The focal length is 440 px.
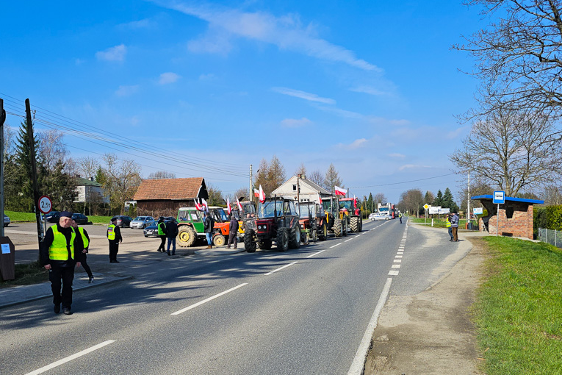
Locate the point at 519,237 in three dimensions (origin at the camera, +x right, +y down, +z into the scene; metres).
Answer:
(17.21, 3.59, 32.42)

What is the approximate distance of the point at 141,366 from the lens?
17.0 feet

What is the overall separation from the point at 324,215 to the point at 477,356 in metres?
23.9

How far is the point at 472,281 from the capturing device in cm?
1145

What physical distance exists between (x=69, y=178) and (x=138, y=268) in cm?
5547

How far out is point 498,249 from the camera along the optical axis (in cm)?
1929

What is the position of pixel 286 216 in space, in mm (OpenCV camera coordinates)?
(245, 1425, 21710)

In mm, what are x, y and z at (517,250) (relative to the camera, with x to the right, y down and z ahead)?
(9592, 2556, 18223)

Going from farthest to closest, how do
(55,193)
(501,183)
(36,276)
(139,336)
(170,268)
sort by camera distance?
(55,193) → (501,183) → (170,268) → (36,276) → (139,336)

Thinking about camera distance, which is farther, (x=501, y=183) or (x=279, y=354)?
(x=501, y=183)

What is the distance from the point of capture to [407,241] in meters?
27.2

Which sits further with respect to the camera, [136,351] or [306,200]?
[306,200]

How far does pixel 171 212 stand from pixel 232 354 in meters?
60.5

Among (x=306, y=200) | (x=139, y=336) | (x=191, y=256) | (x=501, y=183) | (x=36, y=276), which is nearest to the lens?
(x=139, y=336)

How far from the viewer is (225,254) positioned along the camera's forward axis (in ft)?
68.7

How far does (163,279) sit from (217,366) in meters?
8.08

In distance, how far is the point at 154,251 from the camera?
24244 mm

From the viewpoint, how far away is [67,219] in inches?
336

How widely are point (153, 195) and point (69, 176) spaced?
13422 mm

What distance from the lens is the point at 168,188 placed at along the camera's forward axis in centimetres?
6551

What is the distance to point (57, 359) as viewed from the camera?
18.1 ft

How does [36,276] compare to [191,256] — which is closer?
[36,276]

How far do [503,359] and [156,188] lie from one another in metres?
64.1
